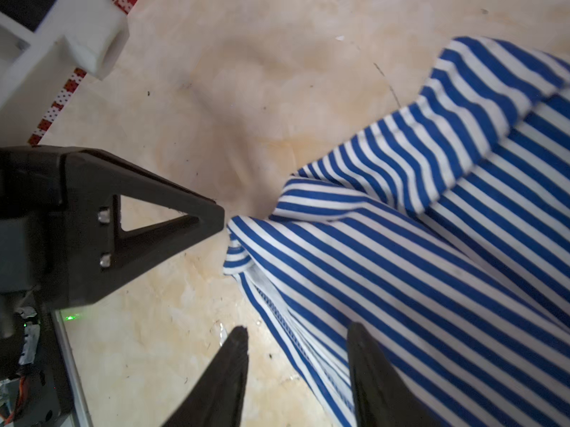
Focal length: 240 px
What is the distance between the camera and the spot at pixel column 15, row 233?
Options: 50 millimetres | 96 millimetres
96 millimetres
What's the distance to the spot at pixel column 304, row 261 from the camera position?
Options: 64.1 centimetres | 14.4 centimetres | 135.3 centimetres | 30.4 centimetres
14.4 centimetres
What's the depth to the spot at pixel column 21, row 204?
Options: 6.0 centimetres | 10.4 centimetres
10.4 centimetres
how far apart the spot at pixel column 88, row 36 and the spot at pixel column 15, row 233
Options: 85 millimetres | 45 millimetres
85 millimetres
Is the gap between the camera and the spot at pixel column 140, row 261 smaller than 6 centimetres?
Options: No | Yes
No
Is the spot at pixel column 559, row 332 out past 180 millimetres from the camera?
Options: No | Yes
No
